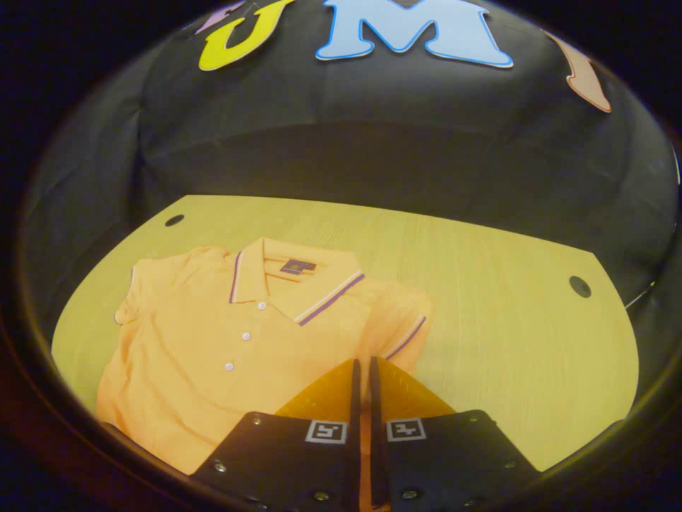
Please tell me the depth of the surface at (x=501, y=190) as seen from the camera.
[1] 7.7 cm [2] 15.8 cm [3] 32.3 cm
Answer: [3] 32.3 cm
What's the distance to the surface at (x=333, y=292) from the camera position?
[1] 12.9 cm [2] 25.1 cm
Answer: [2] 25.1 cm
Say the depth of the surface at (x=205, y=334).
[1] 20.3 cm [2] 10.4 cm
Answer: [1] 20.3 cm
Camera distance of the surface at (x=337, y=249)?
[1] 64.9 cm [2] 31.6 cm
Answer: [2] 31.6 cm
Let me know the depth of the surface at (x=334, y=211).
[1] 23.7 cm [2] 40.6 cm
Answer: [2] 40.6 cm
